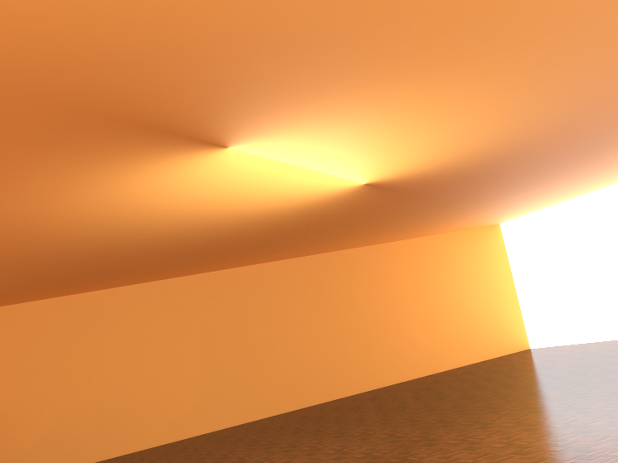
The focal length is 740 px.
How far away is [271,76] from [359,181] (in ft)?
7.61

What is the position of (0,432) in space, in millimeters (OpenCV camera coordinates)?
(-2977, 1944, 6996)

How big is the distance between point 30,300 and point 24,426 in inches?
48.5

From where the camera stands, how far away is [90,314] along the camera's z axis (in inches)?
298

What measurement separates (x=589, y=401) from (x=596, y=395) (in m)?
0.20

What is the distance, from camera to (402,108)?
336 cm

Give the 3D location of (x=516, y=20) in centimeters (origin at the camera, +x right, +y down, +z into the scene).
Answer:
(72, -73, 259)

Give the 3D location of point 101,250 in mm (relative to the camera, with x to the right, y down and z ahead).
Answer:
(-1507, 139, 5328)

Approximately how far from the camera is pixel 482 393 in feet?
20.7

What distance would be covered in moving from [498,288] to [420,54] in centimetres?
749

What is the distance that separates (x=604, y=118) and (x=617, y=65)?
119 centimetres

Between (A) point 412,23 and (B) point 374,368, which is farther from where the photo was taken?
(B) point 374,368

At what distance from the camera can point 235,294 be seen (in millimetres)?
8264

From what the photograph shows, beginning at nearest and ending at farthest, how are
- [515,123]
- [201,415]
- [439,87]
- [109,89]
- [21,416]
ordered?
[109,89] → [439,87] → [515,123] → [21,416] → [201,415]

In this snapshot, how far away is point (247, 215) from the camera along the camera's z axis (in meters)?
5.21

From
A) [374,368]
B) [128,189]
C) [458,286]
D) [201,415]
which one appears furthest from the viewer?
[458,286]

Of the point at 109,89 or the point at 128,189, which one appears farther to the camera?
the point at 128,189

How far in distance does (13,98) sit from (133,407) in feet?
19.0

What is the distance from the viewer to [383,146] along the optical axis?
4012mm

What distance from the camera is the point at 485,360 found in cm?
939

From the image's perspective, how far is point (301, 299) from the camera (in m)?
8.58

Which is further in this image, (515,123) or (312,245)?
(312,245)

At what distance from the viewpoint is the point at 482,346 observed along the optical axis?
31.0ft
